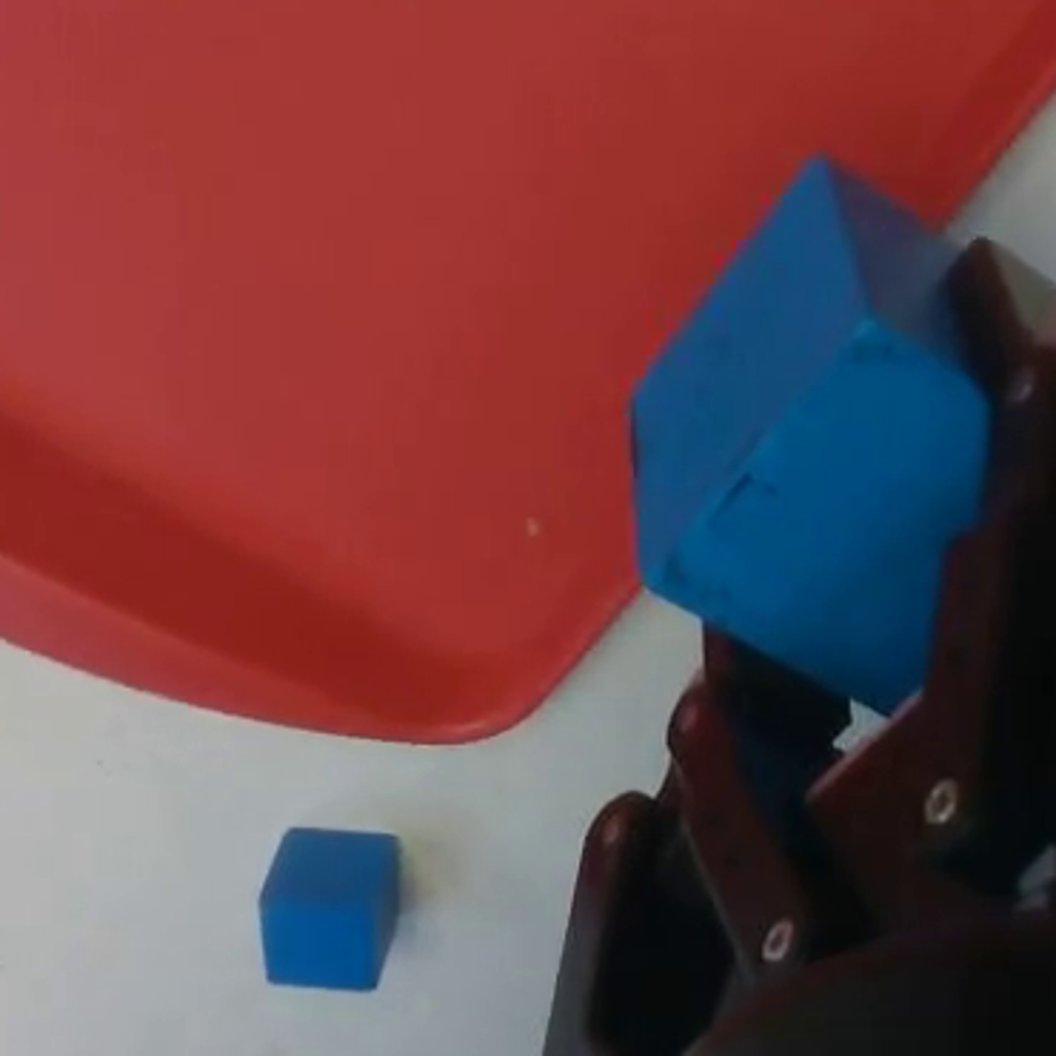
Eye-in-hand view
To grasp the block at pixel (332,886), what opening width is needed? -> 3.5 cm
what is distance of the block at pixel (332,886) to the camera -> 42.7 cm
